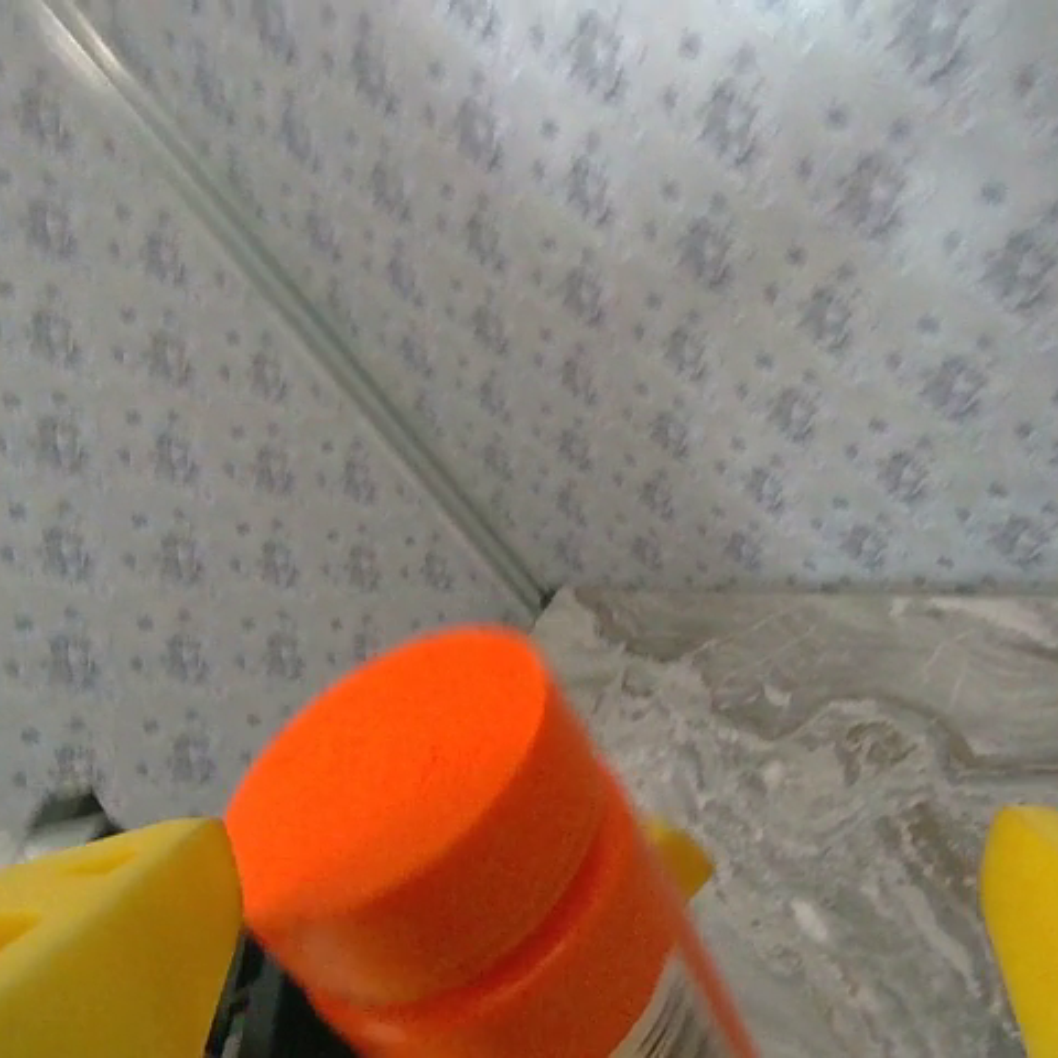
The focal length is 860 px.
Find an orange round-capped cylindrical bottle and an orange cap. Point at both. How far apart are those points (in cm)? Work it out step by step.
Orange round-capped cylindrical bottle: pixel (452, 880), depth ≈ 9.6 cm
Orange cap: pixel (413, 825), depth ≈ 9.9 cm
Difference in the image plane ≈ 0.7 cm
Depth difference = 9.9 - 9.6 = 0.3 cm
Total distance = √(difference in the image plane² + depth difference²) = √(0.7² + 0.3²) = 0.8 cm
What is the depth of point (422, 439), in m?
0.890
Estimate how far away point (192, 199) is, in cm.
76.2
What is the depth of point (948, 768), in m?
0.520
